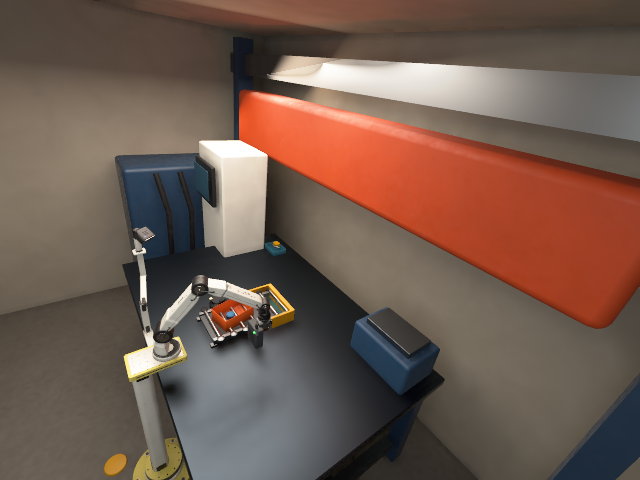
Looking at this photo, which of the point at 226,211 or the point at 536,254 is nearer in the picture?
the point at 536,254

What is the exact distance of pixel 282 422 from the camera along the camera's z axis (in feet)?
4.970

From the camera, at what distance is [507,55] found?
155.2cm

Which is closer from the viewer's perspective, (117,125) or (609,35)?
(609,35)

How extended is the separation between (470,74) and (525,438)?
81.04 inches

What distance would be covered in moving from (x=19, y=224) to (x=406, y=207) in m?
3.319

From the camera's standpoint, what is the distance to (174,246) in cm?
311.4

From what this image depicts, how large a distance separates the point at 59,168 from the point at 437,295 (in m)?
3.343

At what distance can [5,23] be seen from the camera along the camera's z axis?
7.250ft

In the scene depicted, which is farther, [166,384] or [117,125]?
[117,125]

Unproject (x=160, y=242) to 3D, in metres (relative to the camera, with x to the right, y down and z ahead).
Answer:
(-1.553, 0.024, 3.012)

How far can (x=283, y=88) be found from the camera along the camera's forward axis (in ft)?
10.419

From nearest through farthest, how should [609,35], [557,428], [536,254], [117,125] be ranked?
[536,254], [609,35], [557,428], [117,125]

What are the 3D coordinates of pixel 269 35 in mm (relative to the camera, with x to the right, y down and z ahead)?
(-517, -2092, 3163)

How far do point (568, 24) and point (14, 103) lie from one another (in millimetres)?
3601

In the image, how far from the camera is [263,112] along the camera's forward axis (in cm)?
260.3

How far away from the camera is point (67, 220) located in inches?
115.95

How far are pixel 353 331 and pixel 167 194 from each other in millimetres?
2107

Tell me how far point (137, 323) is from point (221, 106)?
2.396 m

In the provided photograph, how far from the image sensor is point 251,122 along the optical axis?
9.218ft

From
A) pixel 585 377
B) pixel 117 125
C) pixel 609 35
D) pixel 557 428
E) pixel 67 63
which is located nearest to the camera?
pixel 609 35

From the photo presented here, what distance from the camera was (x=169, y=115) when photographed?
120.76 inches

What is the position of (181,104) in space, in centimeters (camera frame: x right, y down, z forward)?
(-138.3, -135.3, 308.8)
